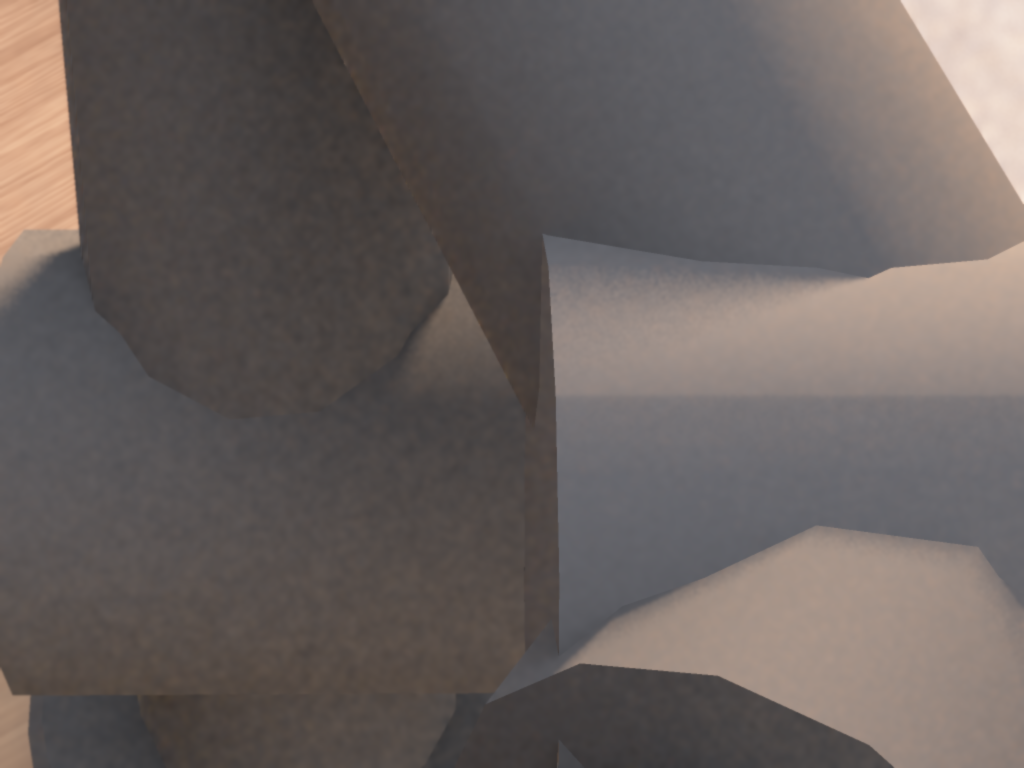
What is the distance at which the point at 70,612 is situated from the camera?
1.365ft

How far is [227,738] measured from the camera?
0.471 meters

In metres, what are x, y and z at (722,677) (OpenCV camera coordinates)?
(0.023, 0.032, 0.225)

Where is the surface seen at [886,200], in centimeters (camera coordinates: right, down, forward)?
(5.0, -2.5, 27.2)

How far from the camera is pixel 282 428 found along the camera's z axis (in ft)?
1.341

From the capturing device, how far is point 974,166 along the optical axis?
28.4 cm

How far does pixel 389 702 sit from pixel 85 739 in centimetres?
8.5

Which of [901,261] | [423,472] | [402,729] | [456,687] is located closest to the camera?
[901,261]

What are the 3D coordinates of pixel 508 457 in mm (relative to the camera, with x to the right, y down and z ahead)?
(-1, 15, 410)

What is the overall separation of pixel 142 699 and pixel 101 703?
0.020 metres

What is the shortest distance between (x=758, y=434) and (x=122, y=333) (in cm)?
19.8

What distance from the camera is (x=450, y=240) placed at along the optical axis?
30.7 cm

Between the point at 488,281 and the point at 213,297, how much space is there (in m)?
0.115

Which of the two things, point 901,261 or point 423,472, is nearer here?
point 901,261

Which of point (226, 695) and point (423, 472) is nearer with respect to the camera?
point (423, 472)

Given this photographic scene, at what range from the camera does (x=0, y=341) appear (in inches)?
16.26

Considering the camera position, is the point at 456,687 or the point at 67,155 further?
the point at 67,155

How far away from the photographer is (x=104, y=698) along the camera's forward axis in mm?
514

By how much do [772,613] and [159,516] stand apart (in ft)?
0.664

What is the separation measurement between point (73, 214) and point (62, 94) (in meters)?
0.069

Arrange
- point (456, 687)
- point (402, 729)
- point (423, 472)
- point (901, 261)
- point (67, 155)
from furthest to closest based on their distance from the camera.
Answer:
point (67, 155), point (402, 729), point (456, 687), point (423, 472), point (901, 261)

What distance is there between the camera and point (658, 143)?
275 mm

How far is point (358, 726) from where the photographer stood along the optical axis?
0.470m
